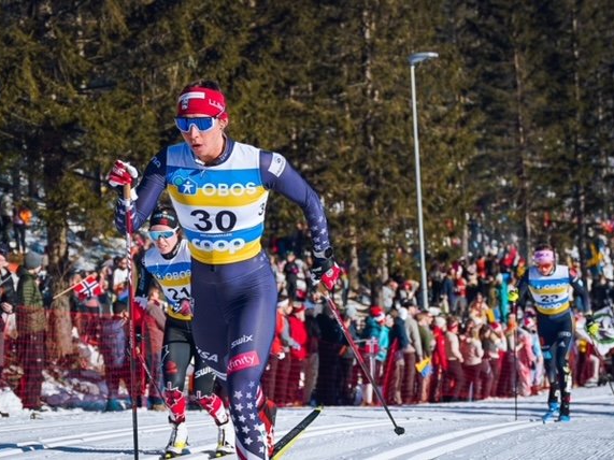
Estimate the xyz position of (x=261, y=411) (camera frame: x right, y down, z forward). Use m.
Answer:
(-0.32, 1.30, 8.43)

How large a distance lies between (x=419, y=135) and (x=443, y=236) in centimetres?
377

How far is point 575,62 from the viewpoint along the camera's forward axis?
53.1m

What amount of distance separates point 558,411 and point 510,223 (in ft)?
118

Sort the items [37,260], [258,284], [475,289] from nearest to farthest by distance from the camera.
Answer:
[258,284] → [37,260] → [475,289]

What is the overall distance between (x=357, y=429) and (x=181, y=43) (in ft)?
52.6

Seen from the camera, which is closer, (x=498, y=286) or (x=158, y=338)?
(x=158, y=338)

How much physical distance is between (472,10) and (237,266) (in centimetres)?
4666

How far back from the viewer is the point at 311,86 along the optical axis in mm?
39876

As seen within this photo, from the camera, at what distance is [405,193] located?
40154 millimetres

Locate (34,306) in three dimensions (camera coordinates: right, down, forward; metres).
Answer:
(-3.77, 1.07, 16.31)

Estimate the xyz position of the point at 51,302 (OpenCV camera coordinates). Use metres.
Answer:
(-4.31, 1.22, 19.80)

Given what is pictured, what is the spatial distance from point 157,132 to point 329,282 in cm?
1760

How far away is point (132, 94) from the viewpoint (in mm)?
25729

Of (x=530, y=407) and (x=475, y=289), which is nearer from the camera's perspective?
(x=530, y=407)

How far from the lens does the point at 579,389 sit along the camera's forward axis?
25688 millimetres

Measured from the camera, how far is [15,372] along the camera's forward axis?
1599cm

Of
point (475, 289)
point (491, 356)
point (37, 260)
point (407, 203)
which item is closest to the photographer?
point (37, 260)

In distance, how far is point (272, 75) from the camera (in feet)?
111

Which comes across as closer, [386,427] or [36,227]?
[386,427]

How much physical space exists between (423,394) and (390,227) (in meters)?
18.5

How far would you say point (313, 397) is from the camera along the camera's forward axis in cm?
2022

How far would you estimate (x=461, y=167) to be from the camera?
48.4 m
